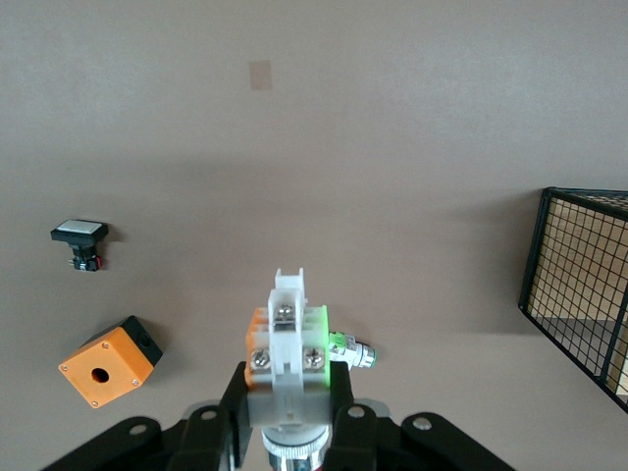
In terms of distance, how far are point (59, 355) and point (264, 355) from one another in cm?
52.6

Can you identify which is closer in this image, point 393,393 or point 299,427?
point 299,427

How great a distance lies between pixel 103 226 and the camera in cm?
45.7

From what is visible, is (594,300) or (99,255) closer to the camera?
(594,300)

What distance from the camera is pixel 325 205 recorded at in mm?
449

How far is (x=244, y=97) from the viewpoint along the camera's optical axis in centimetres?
41.4

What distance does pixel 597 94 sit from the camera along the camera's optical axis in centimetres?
40.5

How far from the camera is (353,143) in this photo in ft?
1.399

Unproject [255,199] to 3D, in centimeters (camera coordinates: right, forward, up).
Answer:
(-7.2, 44.9, 4.7)

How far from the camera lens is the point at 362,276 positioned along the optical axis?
0.475m

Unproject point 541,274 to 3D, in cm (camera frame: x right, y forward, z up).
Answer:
(26.5, 44.6, -4.1)

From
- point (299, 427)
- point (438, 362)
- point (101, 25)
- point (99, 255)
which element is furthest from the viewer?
point (438, 362)

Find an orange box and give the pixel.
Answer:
[108,362]

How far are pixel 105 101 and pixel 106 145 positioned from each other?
0.159 ft

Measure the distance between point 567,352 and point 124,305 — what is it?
1.713 ft

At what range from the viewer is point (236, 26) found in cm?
39.3

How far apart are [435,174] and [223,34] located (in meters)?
0.275

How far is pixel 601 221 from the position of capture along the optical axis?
0.350 metres

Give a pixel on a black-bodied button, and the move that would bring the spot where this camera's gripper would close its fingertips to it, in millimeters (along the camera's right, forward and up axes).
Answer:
(78, 240), offset (-266, 272, 61)
